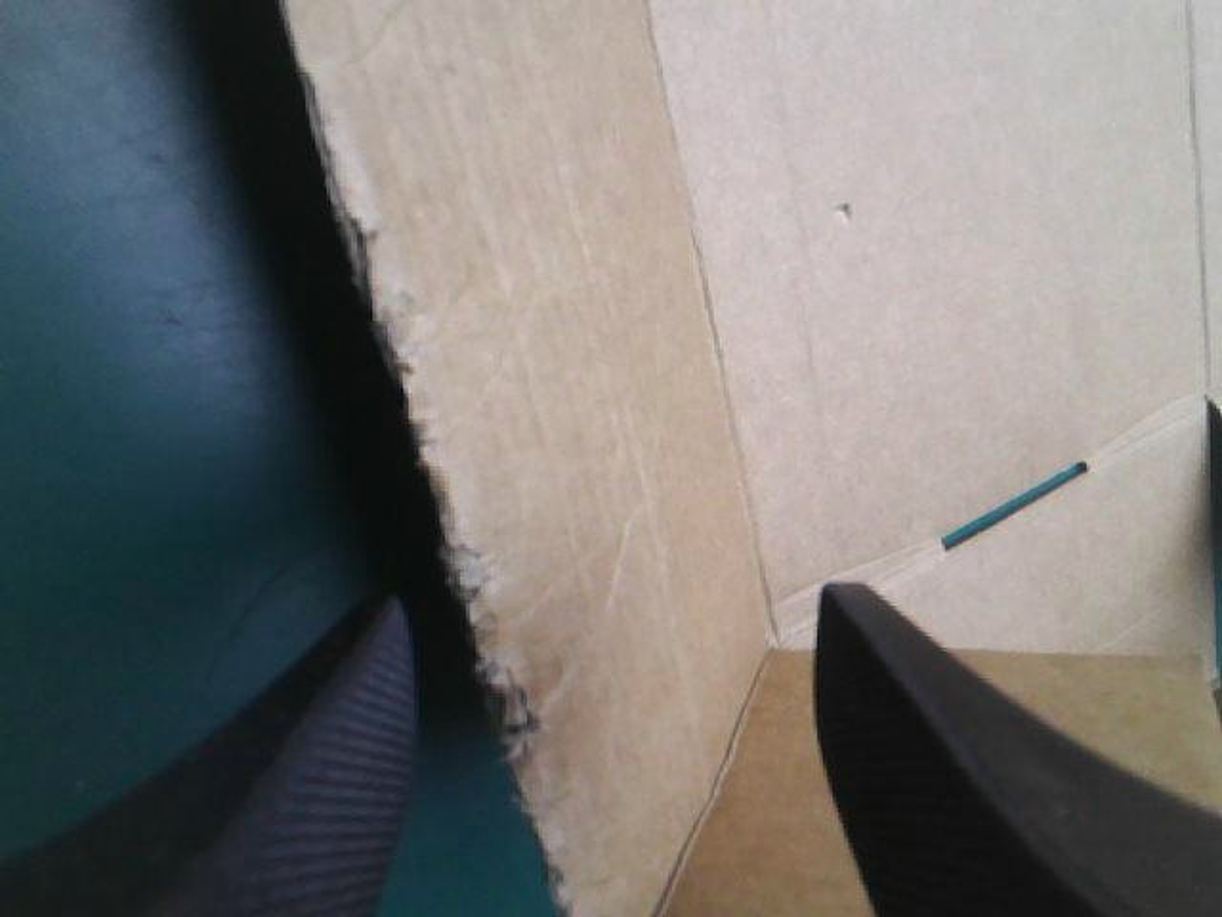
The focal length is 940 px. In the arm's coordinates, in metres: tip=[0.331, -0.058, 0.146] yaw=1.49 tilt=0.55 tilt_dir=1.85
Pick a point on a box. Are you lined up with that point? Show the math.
Box: at (757, 291)
Spot straight below the gripper: (443, 535)
Gap right in the picture ≈ 0.074 m
Gap up in the picture ≈ 0.041 m
Picture right, in the arm's axes = (cos(yaw), sin(yaw)) = (cos(1.49), sin(1.49)) = (0.081, 0.997)
Picture up, in the arm's axes = (-sin(yaw), cos(yaw)) = (-0.997, 0.081)
Move = gap right × picture right + gap up × picture up = 0.074 × (0.081, 0.997) + 0.041 × (-0.997, 0.081) = (-0.035, 0.077) m
Goal = tip + move = (0.331, -0.058) + (-0.035, 0.077) = (0.296, 0.019) m
Distance to move = √((-0.035)² + 0.077²) = 0.085 m
Lined up (within 0.02 m)? 0.085 ≥ 0.02, so no
